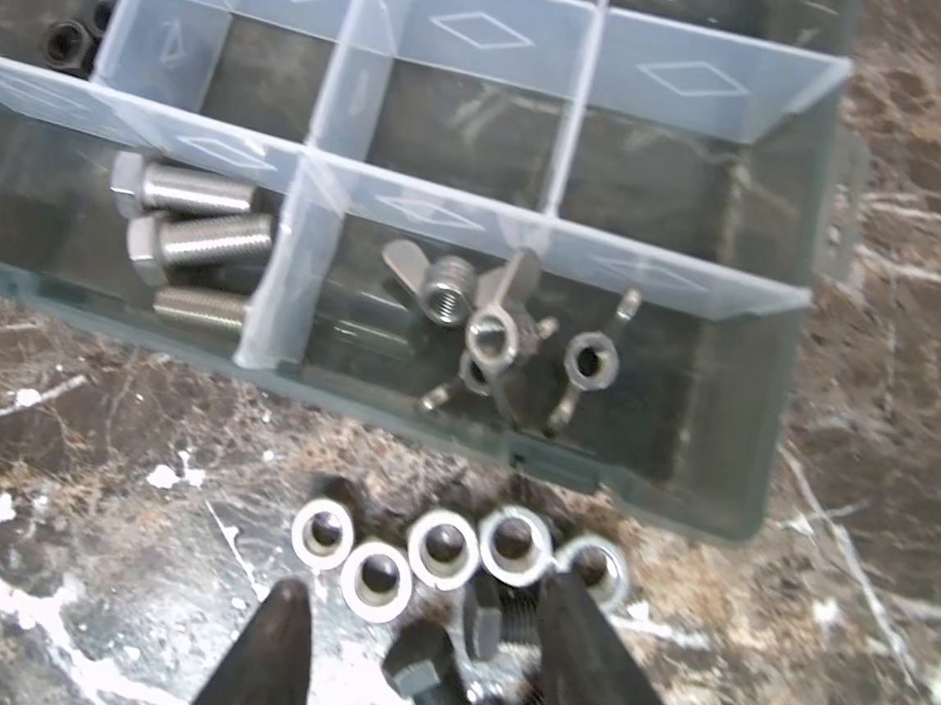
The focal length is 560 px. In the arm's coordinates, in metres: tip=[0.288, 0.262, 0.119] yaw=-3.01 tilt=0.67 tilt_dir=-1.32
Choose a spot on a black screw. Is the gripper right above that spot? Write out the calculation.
Black screw: pixel (418, 662)
Spot straight below the gripper: (449, 506)
Offset right in the picture ≈ -0.010 m
Offset up in the picture ≈ -0.042 m
Picture right, in the arm's axes = (cos(yaw), sin(yaw)) = (cos(-3.01), sin(-3.01)) = (-0.991, -0.131)
Picture up, in the arm's axes = (-sin(yaw), cos(yaw)) = (0.131, -0.991)
Move = offset right * picture right + offset up * picture up = -0.010 * (-0.991, -0.131) + (-0.042) * (0.131, -0.991) = (0.004, 0.043) m
Goal = tip + move = (0.288, 0.262) + (0.004, 0.043) = (0.292, 0.305) m
Length of the move = sqrt(0.004^2 + 0.043^2) = 0.043 m
Lined up (within 0.02 m)? 0.043 >= 0.02, so no
